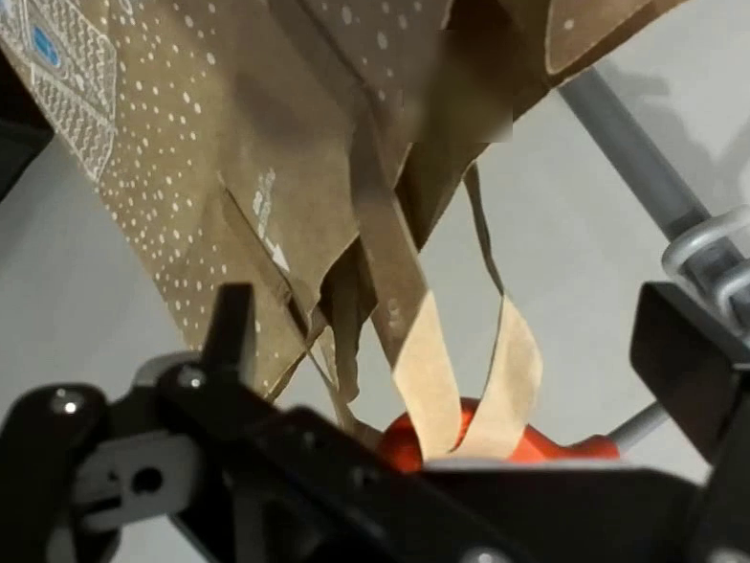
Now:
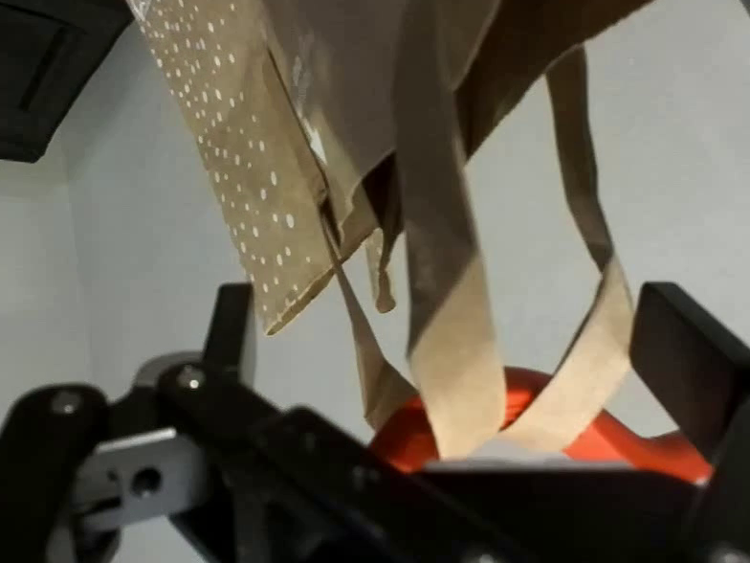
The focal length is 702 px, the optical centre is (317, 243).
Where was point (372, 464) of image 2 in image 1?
on the gripper
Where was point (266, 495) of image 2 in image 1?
on the gripper
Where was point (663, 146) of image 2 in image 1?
[536, 238]
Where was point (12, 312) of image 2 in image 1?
out of view
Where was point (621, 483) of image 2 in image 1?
on the gripper
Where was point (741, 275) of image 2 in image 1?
[613, 341]
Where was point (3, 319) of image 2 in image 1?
out of view
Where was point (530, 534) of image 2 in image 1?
on the gripper
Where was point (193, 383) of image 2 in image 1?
on the gripper
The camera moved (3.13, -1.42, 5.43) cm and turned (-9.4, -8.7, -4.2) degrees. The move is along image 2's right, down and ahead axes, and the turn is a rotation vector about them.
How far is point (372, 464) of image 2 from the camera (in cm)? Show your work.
Match in image 1: it moves with the camera, so can't triangulate
Estimated depth ≈ 8.9 cm
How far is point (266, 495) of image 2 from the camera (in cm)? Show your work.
Match in image 1: it moves with the camera, so can't triangulate
Estimated depth ≈ 9.1 cm
